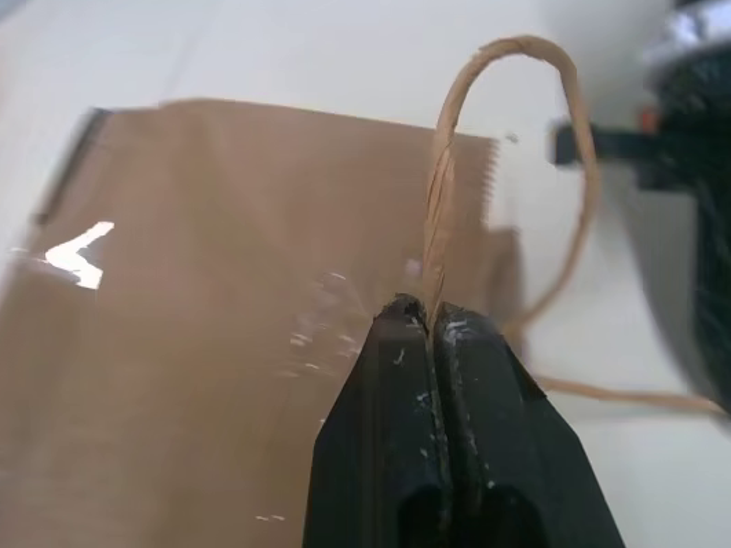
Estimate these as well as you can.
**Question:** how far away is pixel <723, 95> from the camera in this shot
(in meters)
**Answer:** 0.135 m

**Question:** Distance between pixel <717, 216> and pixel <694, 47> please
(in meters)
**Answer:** 0.045 m

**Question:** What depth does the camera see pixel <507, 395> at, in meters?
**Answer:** 0.065 m

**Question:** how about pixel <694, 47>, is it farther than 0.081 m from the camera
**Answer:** Yes

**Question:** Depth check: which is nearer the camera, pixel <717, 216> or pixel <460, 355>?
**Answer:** Pixel <460, 355>

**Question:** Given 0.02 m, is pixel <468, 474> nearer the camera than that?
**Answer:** No

